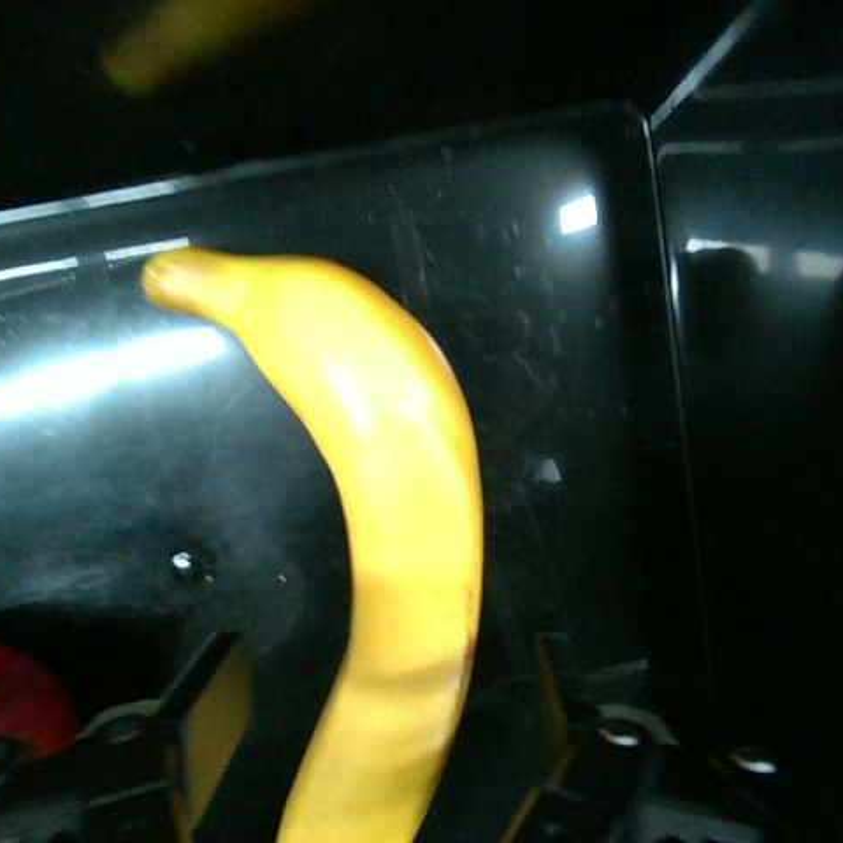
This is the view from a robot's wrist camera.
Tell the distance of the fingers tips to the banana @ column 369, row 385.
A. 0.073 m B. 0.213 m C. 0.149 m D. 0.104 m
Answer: A. 0.073 m
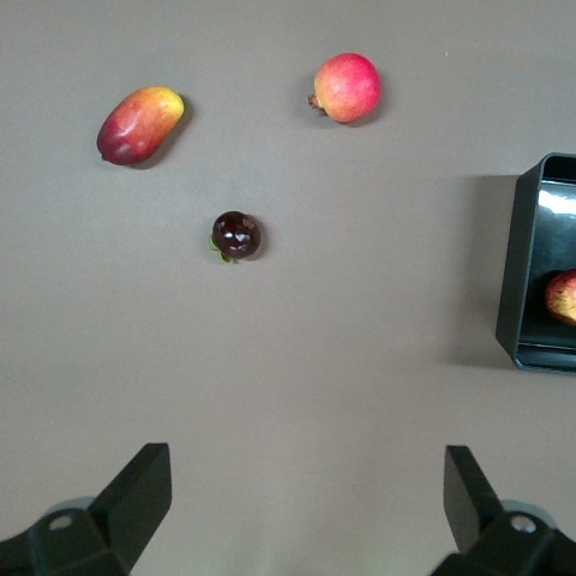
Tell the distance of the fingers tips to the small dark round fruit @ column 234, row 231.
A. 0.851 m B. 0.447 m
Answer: B. 0.447 m
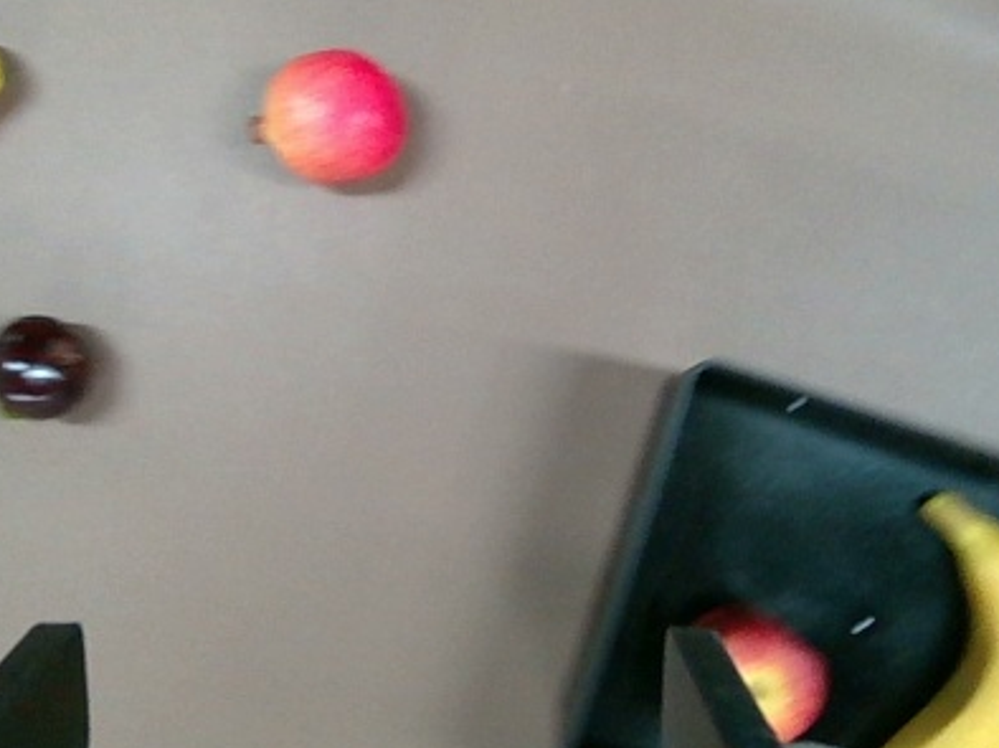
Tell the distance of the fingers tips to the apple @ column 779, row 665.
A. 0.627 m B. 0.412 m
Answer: B. 0.412 m
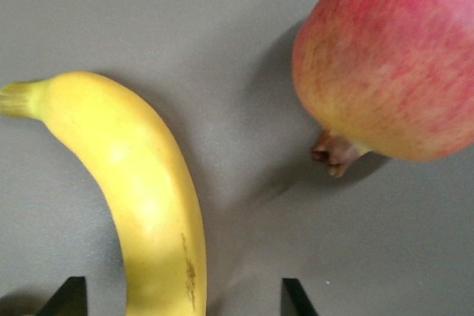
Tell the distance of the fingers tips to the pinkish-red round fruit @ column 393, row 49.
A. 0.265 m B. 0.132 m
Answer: B. 0.132 m
